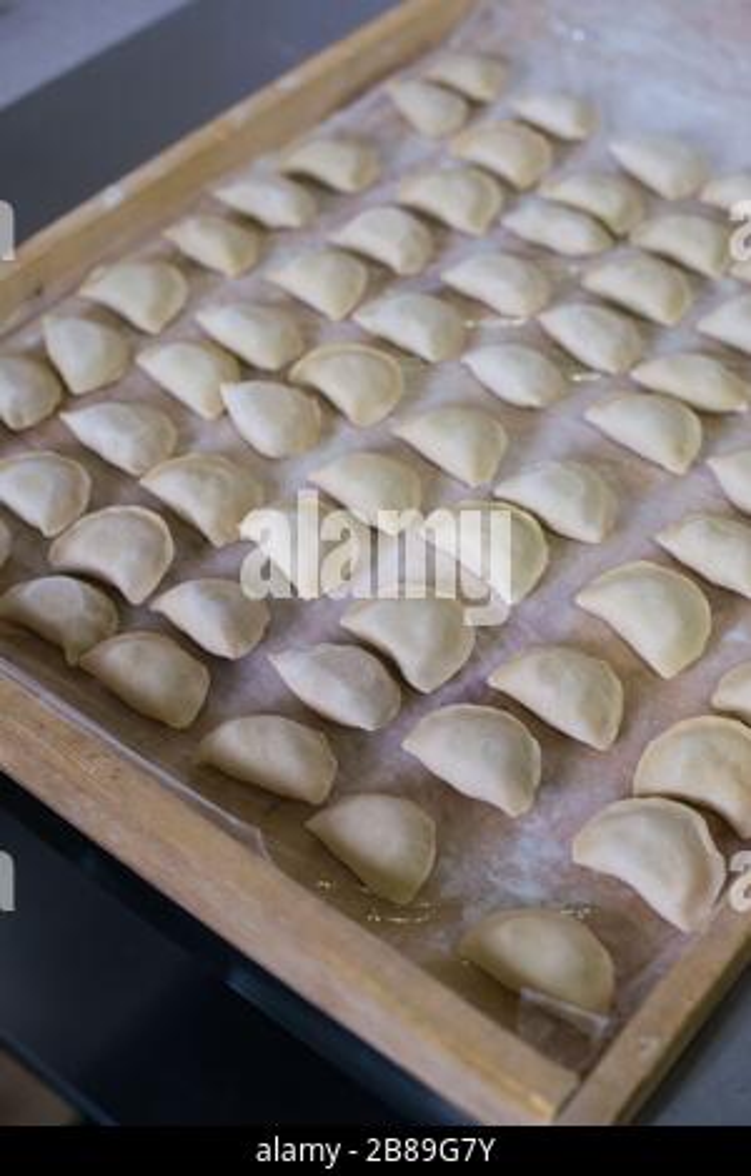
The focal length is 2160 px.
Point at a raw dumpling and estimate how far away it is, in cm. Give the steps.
Pixel: (657, 856)
Edges: (592, 819), (717, 894)
Size in the image = sqrt((717 - 592)^2 + (894 - 819)^2) = 146 px
Actual size: about 6.3 cm
Distance = focal length * actual size / size in the image = 2160 * 6.3 / 146 = 93.2 cm
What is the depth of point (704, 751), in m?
0.972
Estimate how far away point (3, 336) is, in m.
1.181
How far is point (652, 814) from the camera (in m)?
0.947
